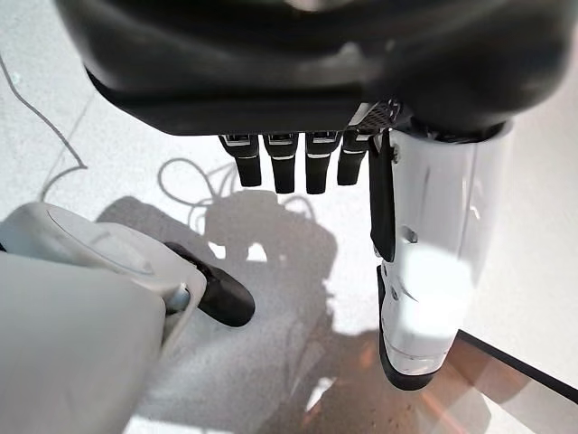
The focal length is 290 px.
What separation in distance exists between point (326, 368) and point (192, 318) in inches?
9.11

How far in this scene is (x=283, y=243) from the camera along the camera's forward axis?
493mm

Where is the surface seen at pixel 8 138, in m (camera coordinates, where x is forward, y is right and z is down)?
(0.415, -0.414, -0.108)

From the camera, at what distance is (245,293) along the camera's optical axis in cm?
45.4

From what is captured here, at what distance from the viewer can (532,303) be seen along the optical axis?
60.7 cm

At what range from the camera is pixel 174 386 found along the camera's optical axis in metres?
0.42

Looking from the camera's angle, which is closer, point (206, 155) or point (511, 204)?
point (206, 155)

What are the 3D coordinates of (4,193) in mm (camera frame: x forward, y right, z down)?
(405, -409, -29)

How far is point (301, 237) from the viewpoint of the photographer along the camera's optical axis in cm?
50.3

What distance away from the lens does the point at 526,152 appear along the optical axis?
2.135 ft

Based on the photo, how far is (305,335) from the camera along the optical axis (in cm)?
48.1

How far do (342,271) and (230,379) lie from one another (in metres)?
0.24

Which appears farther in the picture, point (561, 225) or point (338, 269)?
point (561, 225)

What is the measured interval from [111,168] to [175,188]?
0.313 ft

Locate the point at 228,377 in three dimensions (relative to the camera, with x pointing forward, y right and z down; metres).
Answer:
(0.441, -0.105, 0.247)

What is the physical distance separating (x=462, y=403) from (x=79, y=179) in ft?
2.46

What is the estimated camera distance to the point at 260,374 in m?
0.45

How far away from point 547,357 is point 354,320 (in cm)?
44.6

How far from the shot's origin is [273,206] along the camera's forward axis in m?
0.50

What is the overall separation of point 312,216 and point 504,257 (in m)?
0.42

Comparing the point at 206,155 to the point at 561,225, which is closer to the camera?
the point at 206,155
